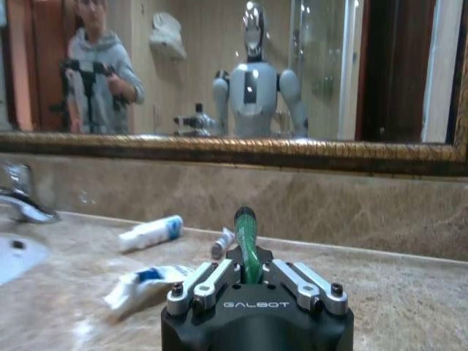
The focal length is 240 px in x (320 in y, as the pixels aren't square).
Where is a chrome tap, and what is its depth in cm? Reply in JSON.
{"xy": [18, 194], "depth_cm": 61.0}
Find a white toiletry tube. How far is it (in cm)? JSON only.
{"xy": [145, 235], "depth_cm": 50.3}
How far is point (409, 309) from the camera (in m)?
0.353
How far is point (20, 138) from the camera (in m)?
0.706
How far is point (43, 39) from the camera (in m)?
2.170
